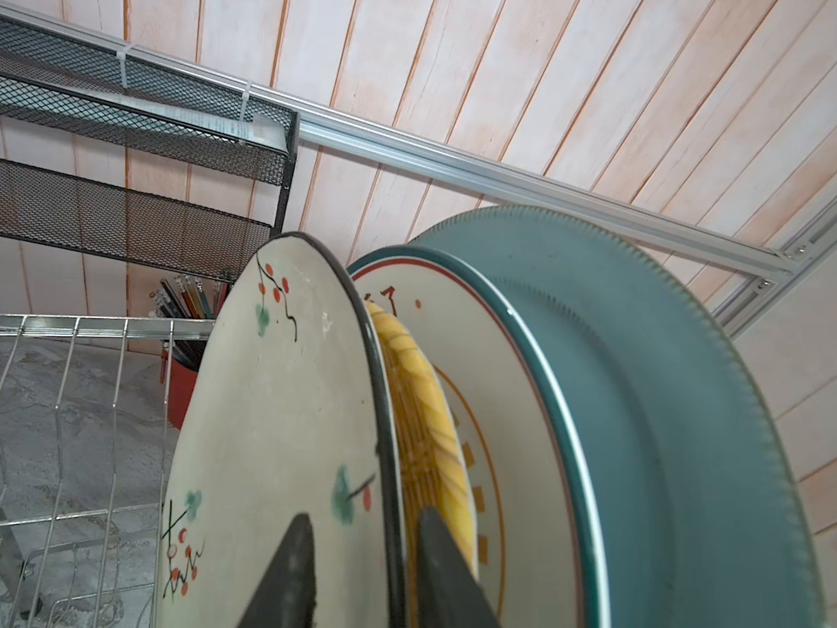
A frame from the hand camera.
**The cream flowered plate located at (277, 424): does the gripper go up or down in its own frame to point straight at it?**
down

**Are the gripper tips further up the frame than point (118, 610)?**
yes

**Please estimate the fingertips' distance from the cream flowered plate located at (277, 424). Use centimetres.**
7.8 cm

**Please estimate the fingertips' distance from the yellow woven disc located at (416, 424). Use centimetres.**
3.4 cm

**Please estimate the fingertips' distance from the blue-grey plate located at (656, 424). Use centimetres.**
9.0 cm

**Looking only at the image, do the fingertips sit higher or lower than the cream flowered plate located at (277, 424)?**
lower

